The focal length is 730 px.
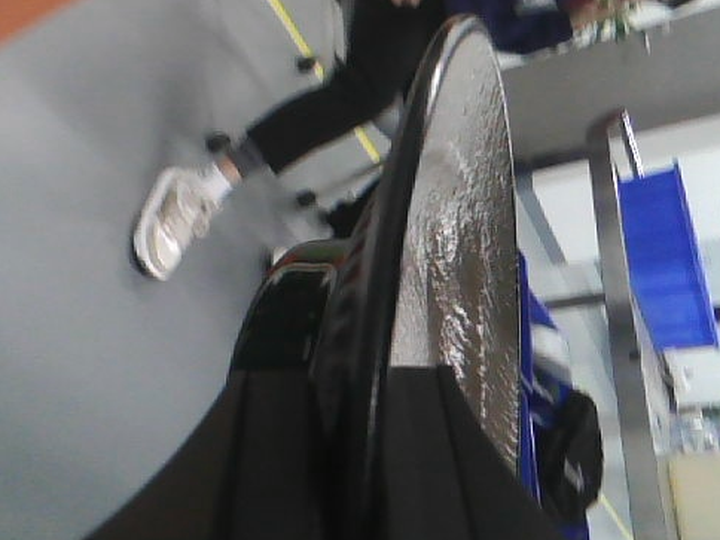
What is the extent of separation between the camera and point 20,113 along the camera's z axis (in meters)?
1.401

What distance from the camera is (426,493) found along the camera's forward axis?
86mm

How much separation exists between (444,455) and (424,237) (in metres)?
0.108

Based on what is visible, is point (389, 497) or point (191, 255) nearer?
point (389, 497)

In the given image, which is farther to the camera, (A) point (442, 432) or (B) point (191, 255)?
(B) point (191, 255)

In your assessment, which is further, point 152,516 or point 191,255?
point 191,255

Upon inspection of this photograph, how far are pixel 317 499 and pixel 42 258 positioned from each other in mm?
1406

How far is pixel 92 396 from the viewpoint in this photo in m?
1.433

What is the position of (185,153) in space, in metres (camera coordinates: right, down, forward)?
(-0.451, -0.300, 1.876)

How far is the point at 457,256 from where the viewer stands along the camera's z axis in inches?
8.92

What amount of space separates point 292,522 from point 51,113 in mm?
1556

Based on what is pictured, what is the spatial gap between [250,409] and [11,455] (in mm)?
1316

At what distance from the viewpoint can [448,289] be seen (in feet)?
0.717

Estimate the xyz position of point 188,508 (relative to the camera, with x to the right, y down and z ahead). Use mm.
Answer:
(-19, 26, 81)

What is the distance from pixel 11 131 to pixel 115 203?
0.270 m

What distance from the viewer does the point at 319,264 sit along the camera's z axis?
0.758ft

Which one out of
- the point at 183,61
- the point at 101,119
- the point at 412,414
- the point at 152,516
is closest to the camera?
the point at 152,516

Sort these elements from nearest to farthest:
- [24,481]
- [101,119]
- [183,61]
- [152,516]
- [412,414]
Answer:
[152,516] → [412,414] → [24,481] → [101,119] → [183,61]

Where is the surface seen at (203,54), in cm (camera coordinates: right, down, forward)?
(-44.6, -61.5, 206.2)

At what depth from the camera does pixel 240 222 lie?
202.3 cm

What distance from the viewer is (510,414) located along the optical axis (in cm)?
25.6

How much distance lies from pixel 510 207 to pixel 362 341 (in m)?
0.173

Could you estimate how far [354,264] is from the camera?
12.4 cm
